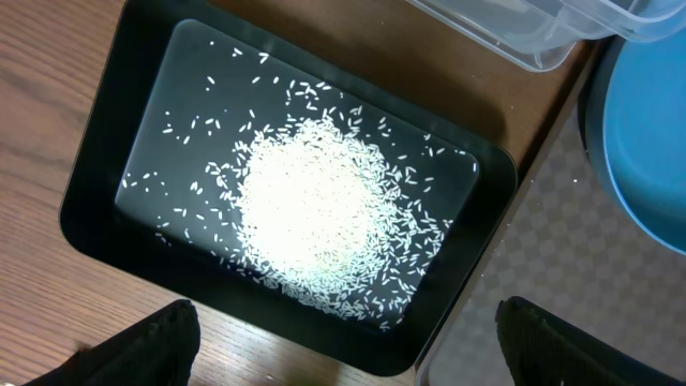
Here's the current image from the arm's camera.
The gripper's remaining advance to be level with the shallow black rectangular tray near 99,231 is 5.8 in.
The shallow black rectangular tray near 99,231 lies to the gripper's left.
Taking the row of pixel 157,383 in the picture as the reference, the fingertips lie above it.
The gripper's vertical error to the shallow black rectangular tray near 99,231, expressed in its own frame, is 2.6 in down.
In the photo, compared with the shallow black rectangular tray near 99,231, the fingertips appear lower.
